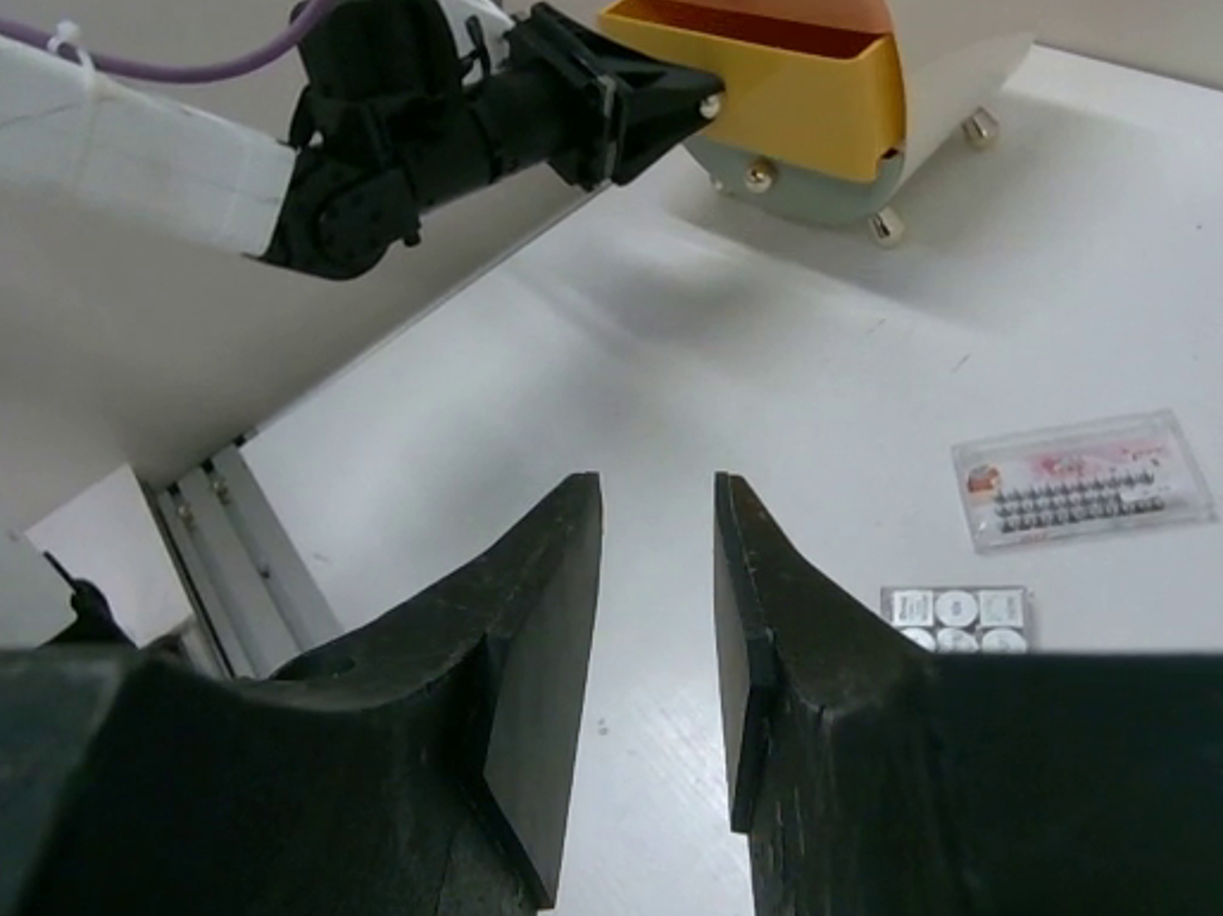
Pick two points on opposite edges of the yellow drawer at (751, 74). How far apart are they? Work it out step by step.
Real span ≈ 8.2 cm
Edge pixels: (740, 148), (760, 17)
Span in pixels = √((760 - 740)² + (148 - 17)²) = 133 px
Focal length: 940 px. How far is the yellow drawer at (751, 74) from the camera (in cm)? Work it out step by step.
Depth = focal length · real span / span in pixels = 940 · 8.2 / 133 = 58.0 cm
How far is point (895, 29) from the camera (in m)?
0.517
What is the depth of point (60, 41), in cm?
36.4
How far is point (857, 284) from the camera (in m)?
0.642
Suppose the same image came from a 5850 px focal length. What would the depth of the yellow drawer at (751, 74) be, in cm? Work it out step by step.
Depth = focal length · real span / span in pixels = 5850 · 8.2 / 133 = 360.7 cm
